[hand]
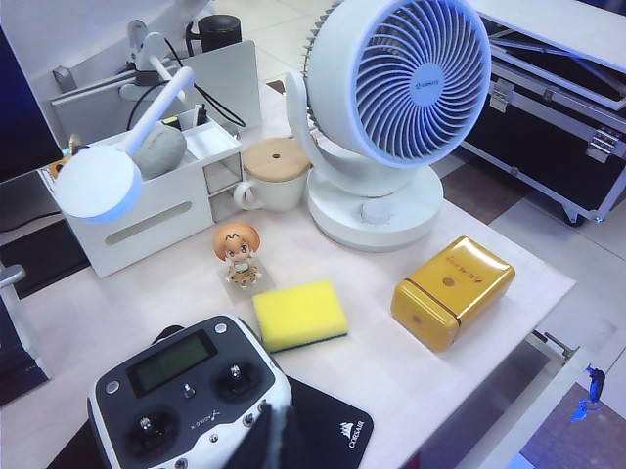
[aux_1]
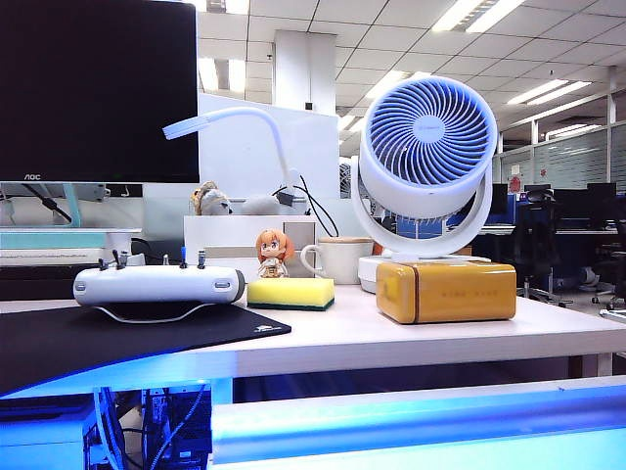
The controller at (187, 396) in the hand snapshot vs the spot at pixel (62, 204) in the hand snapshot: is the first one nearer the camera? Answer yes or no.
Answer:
No
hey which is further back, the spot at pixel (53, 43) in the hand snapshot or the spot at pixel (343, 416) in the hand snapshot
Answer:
spot at pixel (53, 43) in the hand snapshot
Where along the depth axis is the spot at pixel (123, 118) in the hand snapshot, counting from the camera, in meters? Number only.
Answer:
0.680
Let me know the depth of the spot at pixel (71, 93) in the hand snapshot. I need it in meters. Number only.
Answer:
0.620
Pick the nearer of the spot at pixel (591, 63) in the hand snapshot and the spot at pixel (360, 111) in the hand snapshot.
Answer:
spot at pixel (360, 111) in the hand snapshot
